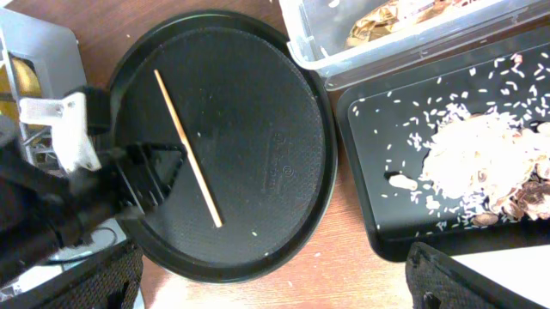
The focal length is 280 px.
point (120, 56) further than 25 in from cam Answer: no
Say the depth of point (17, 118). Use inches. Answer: 14.2 in
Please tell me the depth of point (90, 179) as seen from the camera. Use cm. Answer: 25.3 cm
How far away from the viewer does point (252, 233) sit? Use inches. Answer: 14.7 in
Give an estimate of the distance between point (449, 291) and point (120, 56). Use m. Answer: 0.493 m
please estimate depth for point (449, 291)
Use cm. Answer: 7.3 cm
